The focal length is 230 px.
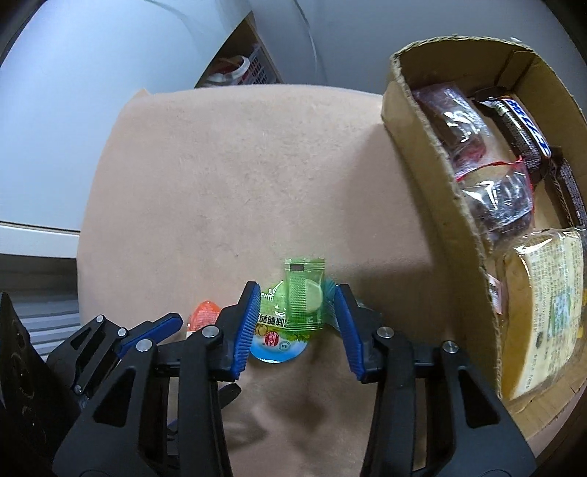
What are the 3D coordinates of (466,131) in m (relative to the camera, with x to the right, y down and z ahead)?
(0.089, -0.052, 0.084)

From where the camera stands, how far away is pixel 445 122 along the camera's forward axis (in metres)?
0.09

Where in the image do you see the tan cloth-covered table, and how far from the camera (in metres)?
(239, 184), 0.150 metres

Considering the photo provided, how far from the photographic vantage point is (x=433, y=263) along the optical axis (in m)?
0.12

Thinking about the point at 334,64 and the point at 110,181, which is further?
the point at 334,64

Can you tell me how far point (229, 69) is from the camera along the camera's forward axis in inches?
18.65

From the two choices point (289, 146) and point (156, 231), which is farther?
point (156, 231)

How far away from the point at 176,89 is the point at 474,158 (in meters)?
0.45

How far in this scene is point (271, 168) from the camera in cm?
14.5

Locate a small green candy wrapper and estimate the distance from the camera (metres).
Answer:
[305, 294], 0.126 metres

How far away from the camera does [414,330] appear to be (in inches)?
4.50

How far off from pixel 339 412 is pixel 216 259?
141 mm

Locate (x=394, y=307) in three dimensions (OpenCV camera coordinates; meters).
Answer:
(0.059, 0.045, 0.119)

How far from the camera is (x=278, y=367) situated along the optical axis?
0.436 ft

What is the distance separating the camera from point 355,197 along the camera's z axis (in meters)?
0.13

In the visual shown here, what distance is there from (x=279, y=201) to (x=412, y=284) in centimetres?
9.7

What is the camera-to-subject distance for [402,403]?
4.3 cm

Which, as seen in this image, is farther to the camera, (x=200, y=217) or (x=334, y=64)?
(x=334, y=64)

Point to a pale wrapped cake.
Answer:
(543,316)

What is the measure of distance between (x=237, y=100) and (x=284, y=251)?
5.05 inches
